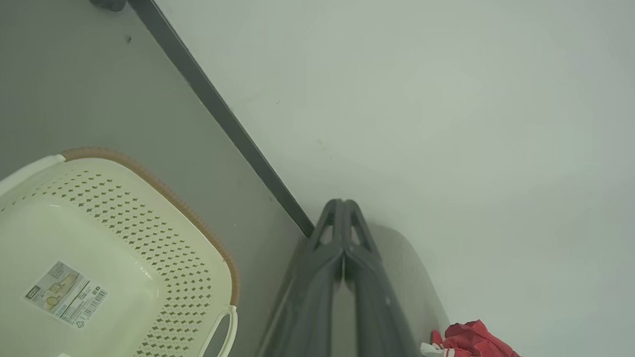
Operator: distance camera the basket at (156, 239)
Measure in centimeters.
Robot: approximately 42.5 centimeters
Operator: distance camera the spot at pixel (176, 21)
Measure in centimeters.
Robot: approximately 57.4 centimeters
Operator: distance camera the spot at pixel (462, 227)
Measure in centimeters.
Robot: approximately 73.5 centimeters
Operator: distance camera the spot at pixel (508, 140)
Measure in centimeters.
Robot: approximately 57.6 centimeters
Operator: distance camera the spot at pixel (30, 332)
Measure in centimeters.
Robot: approximately 34.3 centimeters
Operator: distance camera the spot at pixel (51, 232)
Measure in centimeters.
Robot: approximately 39.1 centimeters
